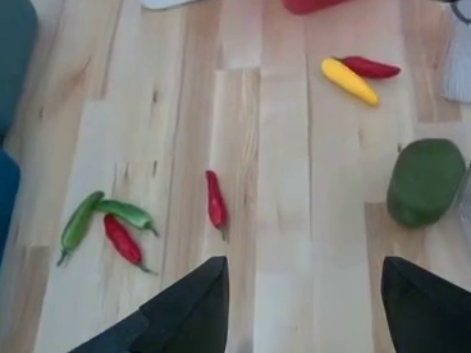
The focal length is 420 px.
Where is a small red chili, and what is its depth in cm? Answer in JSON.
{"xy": [373, 69], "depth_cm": 37.5}
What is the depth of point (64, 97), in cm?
41.4
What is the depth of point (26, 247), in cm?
35.7
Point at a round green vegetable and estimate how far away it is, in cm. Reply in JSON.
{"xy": [430, 168], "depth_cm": 30.0}
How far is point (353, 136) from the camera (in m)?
0.364
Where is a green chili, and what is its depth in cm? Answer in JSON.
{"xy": [77, 225], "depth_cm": 35.3}
